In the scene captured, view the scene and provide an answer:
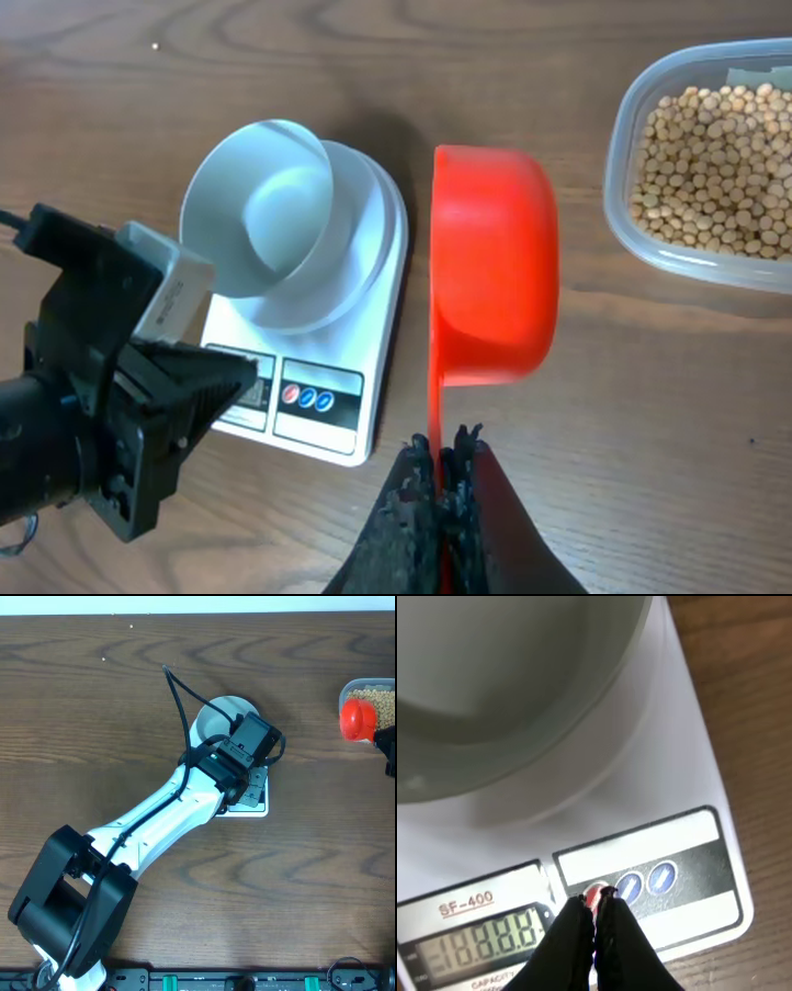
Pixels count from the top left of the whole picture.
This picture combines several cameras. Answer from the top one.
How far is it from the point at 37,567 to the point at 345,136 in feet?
1.467

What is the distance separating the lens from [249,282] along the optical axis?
37.1 cm

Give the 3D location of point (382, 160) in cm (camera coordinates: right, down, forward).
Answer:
(-1.0, -10.4, 41.2)

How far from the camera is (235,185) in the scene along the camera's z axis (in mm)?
386

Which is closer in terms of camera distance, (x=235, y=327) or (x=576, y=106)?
(x=576, y=106)

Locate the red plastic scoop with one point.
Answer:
(496,266)

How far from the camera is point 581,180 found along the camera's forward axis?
34.2 cm

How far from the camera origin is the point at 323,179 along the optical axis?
374mm

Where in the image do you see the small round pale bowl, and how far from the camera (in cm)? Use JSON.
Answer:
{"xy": [272, 211], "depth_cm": 39.3}

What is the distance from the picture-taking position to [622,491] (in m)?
0.293

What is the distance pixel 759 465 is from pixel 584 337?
112 millimetres

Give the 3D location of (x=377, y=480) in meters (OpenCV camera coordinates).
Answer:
(-0.012, 0.122, 0.357)

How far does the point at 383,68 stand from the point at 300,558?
1.221 feet

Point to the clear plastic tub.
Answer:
(627, 132)

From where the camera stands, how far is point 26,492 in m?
0.213

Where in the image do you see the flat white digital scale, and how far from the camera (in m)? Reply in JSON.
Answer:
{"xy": [372, 314], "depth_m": 0.359}

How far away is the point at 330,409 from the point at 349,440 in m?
0.024

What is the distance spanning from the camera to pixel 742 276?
229 millimetres

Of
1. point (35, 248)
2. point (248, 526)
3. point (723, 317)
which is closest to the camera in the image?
point (35, 248)

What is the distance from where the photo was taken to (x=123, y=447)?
9.13 inches

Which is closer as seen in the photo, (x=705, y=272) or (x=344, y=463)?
(x=705, y=272)
